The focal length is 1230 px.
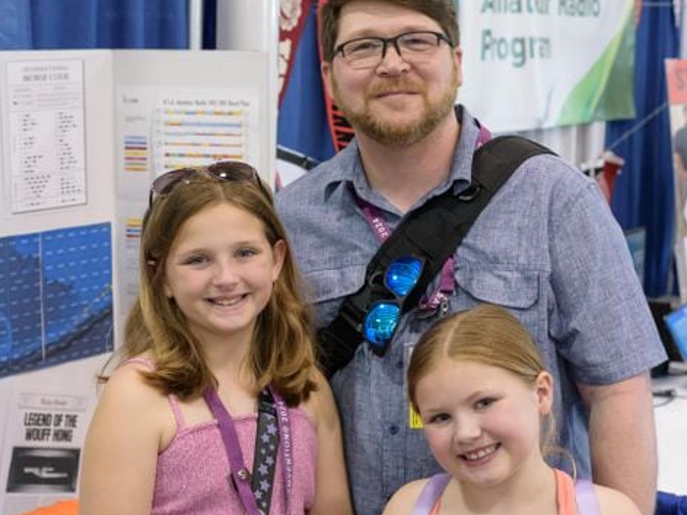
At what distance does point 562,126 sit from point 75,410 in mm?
2625

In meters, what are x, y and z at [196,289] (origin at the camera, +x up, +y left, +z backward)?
(-0.04, 0.19, -1.61)

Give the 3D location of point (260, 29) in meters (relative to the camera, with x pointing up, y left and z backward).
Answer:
(0.51, 0.19, -2.78)

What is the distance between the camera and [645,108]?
5302mm

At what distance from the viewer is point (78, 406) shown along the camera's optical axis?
2.36 m

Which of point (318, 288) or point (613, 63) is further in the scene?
point (613, 63)

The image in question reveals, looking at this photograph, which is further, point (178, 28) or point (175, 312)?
point (178, 28)

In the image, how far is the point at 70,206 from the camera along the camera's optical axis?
7.67ft

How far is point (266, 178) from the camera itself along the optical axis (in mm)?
2513

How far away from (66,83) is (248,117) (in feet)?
1.20

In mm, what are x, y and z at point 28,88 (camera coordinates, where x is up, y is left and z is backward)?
(305, 568, -2239)

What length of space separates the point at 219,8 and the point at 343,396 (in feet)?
4.51

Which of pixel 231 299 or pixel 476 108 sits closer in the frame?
pixel 231 299

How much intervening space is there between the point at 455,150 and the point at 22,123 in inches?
35.2

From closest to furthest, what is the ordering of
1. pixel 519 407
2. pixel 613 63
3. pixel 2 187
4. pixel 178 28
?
pixel 519 407 < pixel 2 187 < pixel 178 28 < pixel 613 63

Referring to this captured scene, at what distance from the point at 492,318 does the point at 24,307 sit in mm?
1058

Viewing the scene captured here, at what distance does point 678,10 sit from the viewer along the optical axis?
5434mm

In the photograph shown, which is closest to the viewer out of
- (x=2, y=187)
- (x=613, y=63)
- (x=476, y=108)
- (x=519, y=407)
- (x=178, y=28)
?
(x=519, y=407)

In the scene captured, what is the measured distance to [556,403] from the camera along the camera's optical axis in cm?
171

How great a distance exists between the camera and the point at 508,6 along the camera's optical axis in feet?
13.2

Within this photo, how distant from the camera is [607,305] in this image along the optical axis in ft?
5.40

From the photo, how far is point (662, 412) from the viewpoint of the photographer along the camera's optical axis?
3518 mm

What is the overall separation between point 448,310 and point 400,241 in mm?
115
